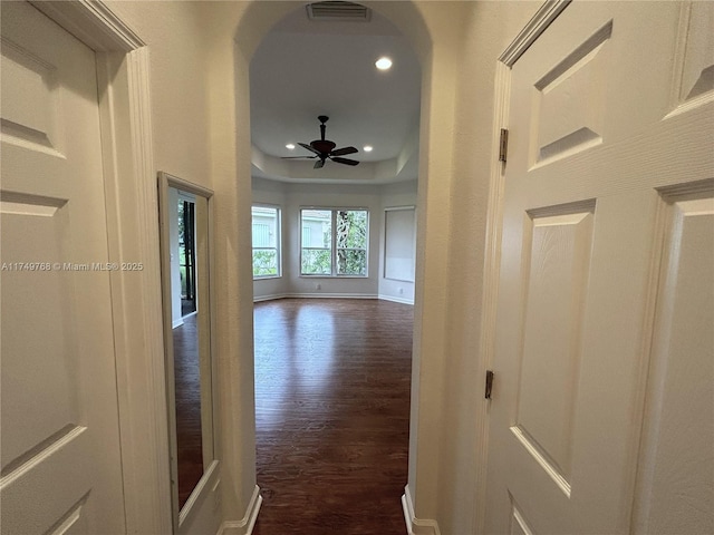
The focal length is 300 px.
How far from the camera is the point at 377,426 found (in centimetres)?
248

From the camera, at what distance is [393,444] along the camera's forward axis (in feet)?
7.48

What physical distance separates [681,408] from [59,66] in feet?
4.66

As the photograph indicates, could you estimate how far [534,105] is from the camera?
32.2 inches

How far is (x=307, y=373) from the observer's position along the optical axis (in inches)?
134

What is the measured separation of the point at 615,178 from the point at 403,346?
3982mm

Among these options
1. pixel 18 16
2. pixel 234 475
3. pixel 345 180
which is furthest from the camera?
pixel 345 180

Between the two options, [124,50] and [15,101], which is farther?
[124,50]

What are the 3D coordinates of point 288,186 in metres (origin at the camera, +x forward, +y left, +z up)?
(7.42, 1.67, 1.97)

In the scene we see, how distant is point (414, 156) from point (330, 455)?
4.45 meters

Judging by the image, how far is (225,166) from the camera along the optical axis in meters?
1.36

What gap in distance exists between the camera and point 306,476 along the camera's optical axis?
196 centimetres

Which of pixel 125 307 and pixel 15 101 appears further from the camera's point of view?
pixel 125 307

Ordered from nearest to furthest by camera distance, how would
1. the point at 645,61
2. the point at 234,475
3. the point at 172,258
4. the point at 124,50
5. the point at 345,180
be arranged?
the point at 645,61, the point at 124,50, the point at 172,258, the point at 234,475, the point at 345,180

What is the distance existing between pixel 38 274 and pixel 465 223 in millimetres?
1299

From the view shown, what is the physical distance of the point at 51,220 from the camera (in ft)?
2.38

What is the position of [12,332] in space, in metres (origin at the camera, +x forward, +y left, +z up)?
(0.65, 0.74, -0.14)

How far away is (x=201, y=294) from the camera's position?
1297mm

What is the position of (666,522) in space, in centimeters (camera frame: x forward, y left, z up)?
(47, -48, -40)

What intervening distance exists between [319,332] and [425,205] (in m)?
3.83

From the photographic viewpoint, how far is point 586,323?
0.62m

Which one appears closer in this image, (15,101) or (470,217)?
(15,101)

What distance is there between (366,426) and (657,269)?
2.41m
